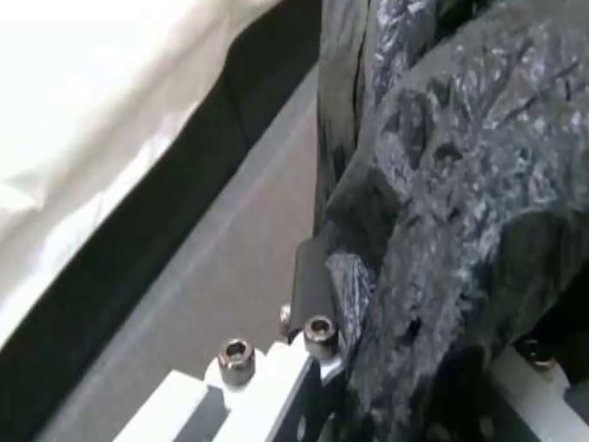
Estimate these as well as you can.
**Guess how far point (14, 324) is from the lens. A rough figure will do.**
~29 centimeters.

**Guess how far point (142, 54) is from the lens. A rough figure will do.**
~33 centimeters.

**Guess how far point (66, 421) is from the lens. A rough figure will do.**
~36 centimeters.

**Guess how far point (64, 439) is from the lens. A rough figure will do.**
~37 centimeters.

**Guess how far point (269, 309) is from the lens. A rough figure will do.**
~54 centimeters.

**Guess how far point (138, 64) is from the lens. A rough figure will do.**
~33 centimeters.

